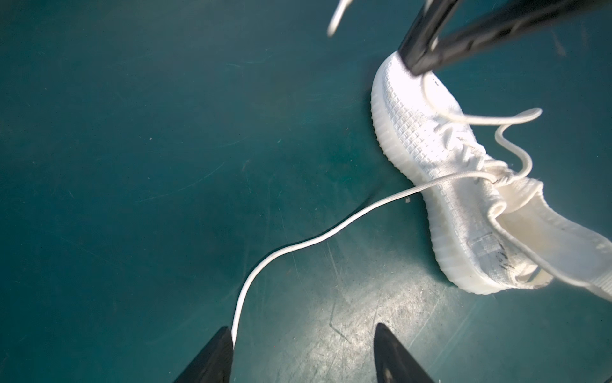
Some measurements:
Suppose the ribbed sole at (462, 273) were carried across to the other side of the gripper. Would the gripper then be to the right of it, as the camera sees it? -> Yes
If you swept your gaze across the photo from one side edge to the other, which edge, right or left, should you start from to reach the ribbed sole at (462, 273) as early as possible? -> Right
